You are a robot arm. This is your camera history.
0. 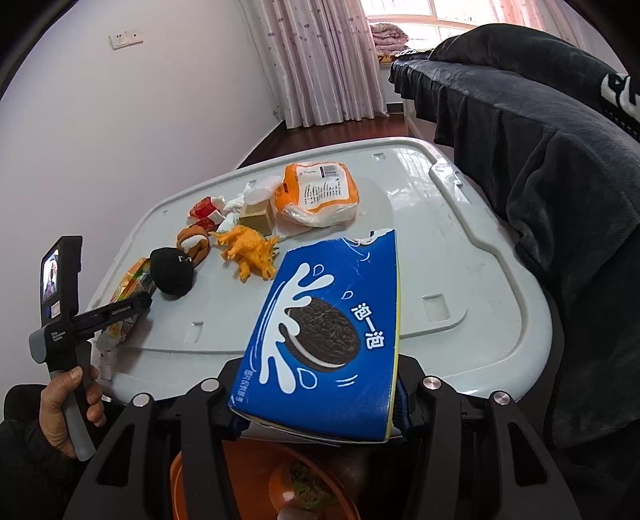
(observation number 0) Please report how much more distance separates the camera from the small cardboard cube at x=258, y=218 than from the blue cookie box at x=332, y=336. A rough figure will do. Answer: approximately 20 centimetres
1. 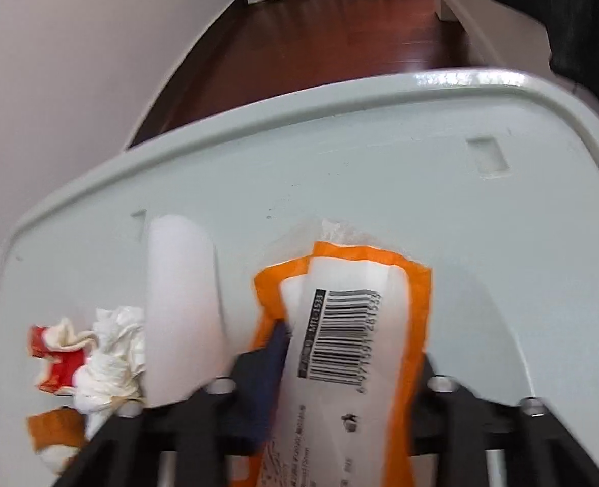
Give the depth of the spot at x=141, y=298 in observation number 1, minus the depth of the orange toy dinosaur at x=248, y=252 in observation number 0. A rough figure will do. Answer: -7 centimetres
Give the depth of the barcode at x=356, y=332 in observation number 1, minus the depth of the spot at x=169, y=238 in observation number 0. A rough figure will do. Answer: -28 centimetres
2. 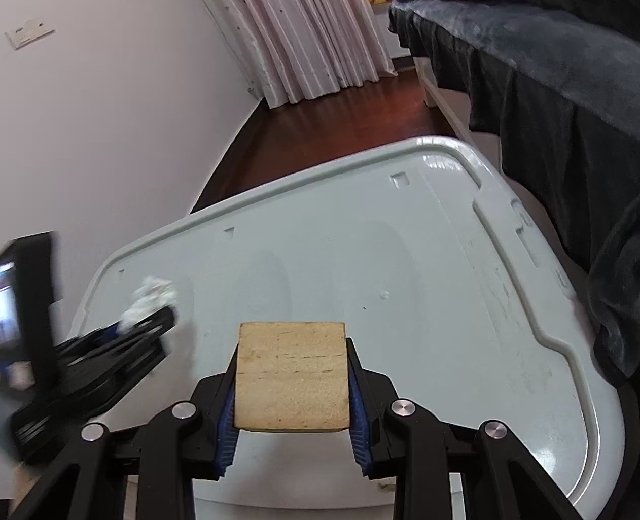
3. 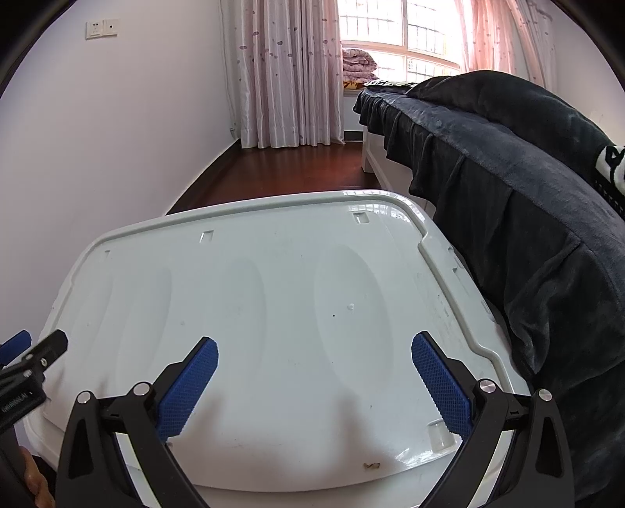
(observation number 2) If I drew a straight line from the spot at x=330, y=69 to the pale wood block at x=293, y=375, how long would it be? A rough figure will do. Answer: approximately 194 centimetres
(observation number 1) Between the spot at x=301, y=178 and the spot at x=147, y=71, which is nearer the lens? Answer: the spot at x=301, y=178
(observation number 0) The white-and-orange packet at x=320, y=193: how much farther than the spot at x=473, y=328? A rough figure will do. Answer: approximately 11 centimetres
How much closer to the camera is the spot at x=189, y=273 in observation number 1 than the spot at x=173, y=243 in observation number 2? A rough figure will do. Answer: 29 centimetres
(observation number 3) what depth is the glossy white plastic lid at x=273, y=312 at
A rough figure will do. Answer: approximately 23 centimetres
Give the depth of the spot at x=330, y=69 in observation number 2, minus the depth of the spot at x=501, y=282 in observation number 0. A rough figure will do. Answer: 145 centimetres
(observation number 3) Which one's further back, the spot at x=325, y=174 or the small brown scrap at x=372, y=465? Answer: the spot at x=325, y=174
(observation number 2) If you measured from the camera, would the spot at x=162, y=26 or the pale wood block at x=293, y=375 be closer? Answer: the pale wood block at x=293, y=375
